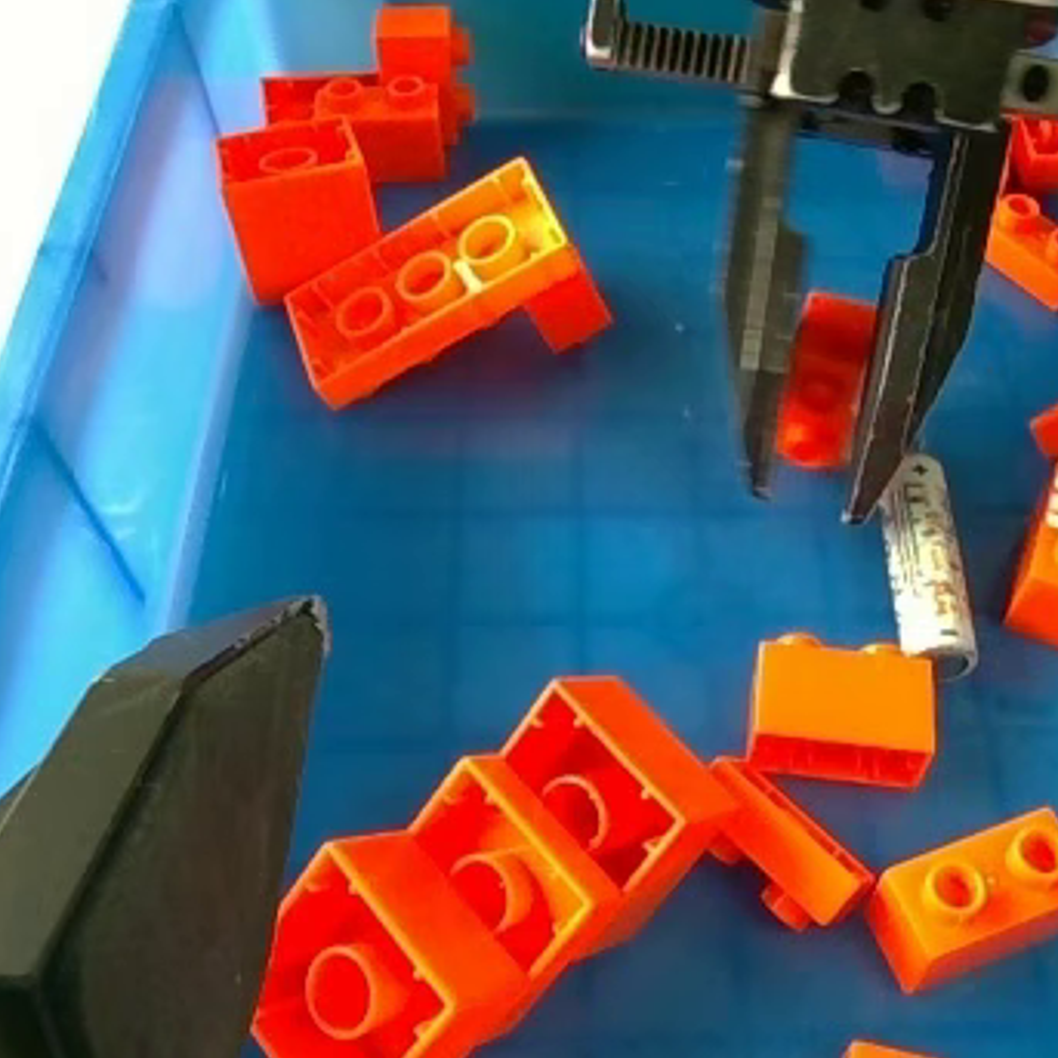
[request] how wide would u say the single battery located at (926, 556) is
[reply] Roughly 1.4 centimeters.
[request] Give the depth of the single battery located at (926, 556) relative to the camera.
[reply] Roughly 22.1 centimeters.
